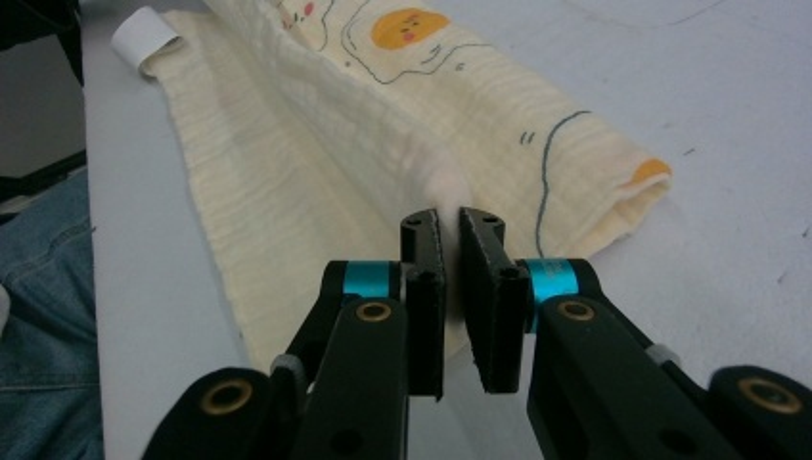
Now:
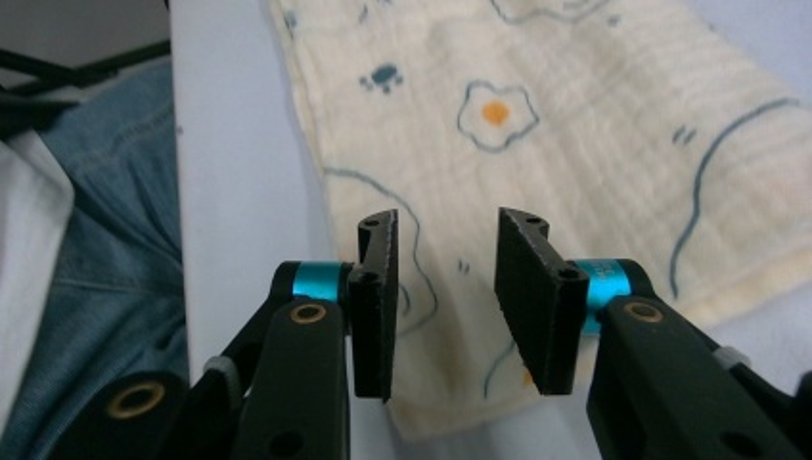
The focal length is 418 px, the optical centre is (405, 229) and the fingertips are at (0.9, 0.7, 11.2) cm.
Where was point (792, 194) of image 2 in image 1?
[604, 163]
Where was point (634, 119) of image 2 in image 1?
[490, 135]
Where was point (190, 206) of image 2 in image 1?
[103, 293]
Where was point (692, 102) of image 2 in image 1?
[527, 112]
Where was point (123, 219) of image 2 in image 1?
[63, 318]
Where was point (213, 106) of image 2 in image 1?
[123, 203]
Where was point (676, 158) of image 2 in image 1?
[526, 155]
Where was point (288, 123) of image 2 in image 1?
[186, 207]
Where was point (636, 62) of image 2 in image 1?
[483, 92]
